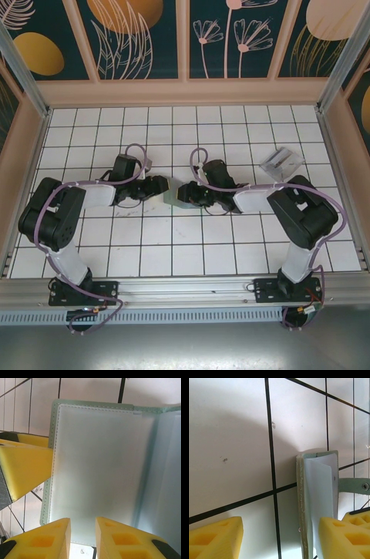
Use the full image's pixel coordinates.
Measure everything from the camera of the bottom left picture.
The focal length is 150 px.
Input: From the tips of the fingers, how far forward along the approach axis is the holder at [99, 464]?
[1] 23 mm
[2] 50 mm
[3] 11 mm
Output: [1]
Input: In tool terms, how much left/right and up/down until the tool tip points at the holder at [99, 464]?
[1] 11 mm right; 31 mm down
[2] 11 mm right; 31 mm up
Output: [2]
